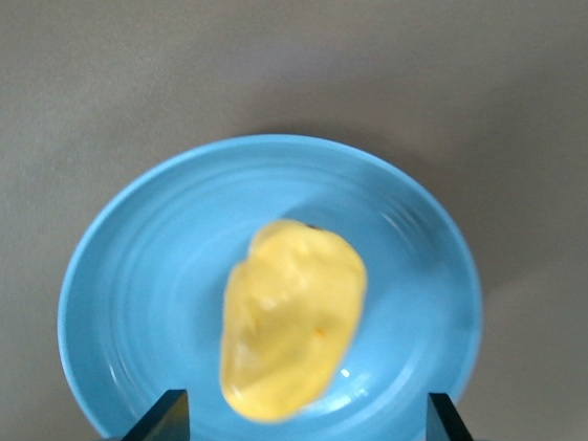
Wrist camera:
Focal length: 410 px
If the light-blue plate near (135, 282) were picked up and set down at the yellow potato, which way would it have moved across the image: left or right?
right

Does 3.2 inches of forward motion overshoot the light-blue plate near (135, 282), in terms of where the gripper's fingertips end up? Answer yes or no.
yes

